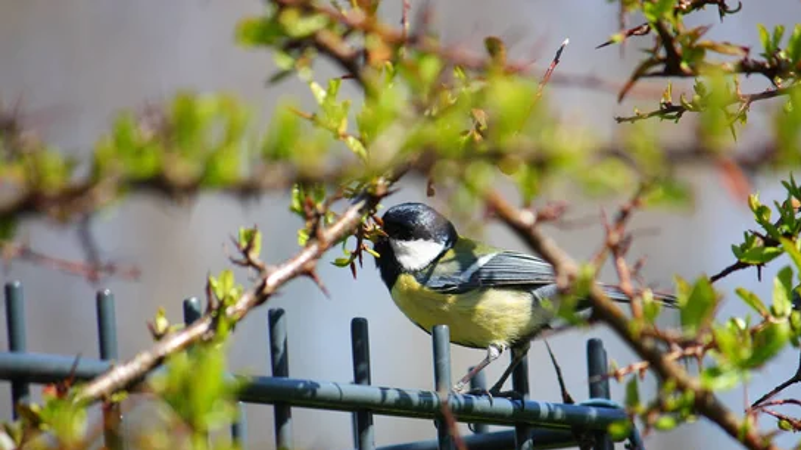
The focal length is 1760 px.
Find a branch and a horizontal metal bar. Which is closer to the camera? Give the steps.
Branch: at (234, 312), depth ≈ 72.1 cm
Horizontal metal bar: at (427, 403), depth ≈ 81.5 cm
Compare the depths: 72.1 < 81.5
Closer: branch
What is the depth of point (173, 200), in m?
0.651
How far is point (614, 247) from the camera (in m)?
0.682
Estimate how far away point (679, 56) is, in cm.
75.0
